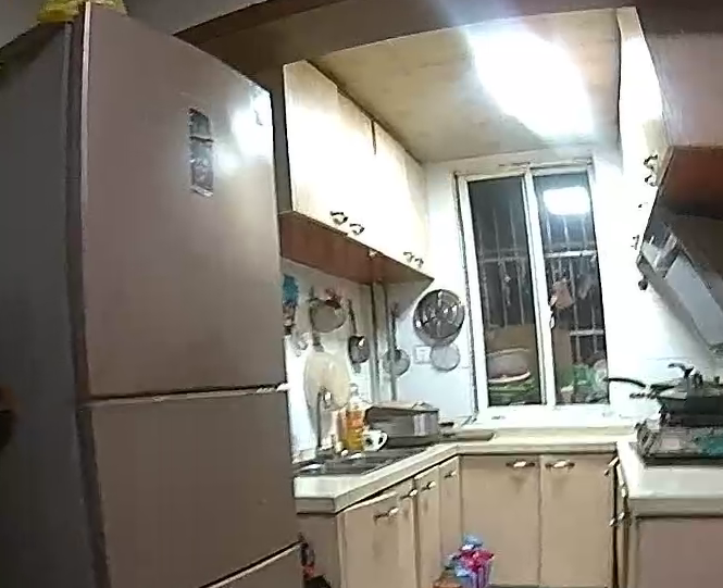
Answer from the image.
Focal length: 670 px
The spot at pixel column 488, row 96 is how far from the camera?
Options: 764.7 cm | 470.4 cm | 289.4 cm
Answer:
289.4 cm
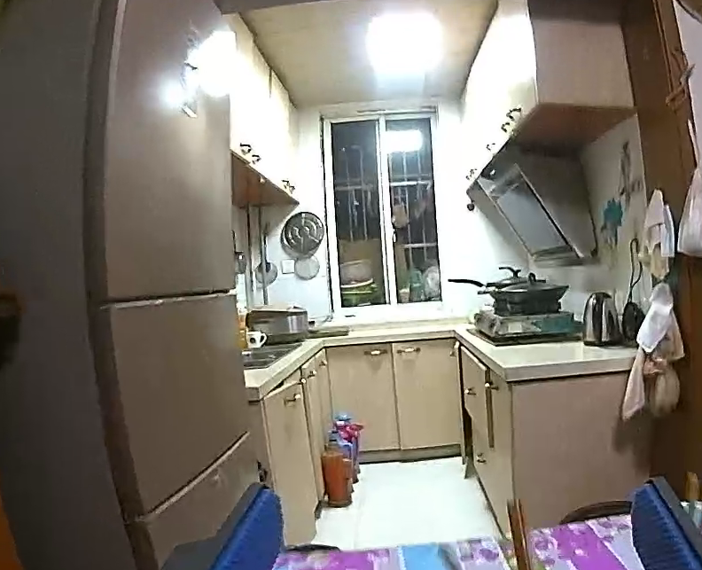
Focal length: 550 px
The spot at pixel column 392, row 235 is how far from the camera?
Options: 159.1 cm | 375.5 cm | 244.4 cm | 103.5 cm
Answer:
375.5 cm
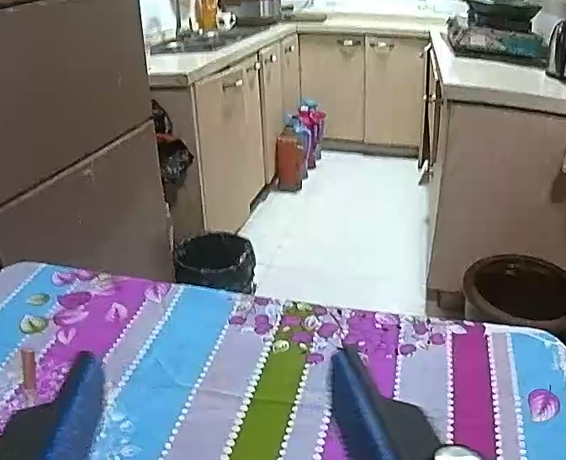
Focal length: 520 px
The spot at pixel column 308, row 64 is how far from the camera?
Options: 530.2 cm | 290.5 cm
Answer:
290.5 cm
